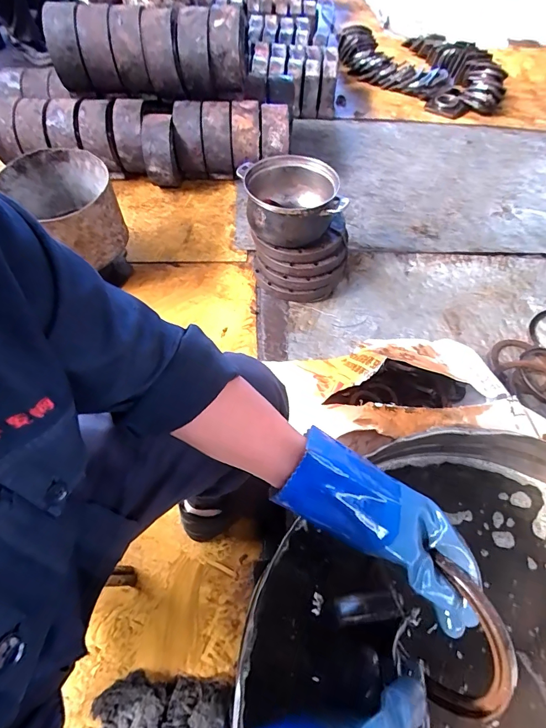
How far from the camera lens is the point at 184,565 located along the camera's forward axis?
2.410 ft

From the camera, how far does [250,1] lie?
198.7cm

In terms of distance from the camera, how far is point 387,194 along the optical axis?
127.8cm

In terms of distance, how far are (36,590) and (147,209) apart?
1.215 m

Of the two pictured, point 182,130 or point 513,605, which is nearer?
point 513,605

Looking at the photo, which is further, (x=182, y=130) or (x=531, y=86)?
(x=531, y=86)

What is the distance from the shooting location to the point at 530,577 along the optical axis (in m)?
0.470

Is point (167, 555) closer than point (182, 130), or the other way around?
point (167, 555)

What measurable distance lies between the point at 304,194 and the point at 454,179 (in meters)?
0.652

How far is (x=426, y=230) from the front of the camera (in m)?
1.180

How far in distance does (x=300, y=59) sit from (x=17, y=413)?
1.827m

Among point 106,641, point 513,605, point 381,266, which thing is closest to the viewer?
point 513,605

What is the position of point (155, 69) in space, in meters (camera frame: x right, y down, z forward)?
(-0.343, -0.859, 1.135)

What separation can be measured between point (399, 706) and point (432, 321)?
2.745 ft

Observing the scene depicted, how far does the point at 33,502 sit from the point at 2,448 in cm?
5.4

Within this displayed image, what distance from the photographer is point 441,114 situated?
1.466 metres

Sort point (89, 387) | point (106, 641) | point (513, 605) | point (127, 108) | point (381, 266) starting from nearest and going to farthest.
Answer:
point (89, 387), point (513, 605), point (106, 641), point (381, 266), point (127, 108)

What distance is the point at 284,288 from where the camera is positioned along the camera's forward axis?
0.974 m

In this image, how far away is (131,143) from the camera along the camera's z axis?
3.882 feet

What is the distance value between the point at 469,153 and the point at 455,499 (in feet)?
4.162

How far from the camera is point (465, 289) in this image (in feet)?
3.376

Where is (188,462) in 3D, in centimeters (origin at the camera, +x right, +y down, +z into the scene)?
(-9.2, 10.8, 42.4)

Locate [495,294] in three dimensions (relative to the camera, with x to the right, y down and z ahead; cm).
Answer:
(58.0, -18.2, 101.1)
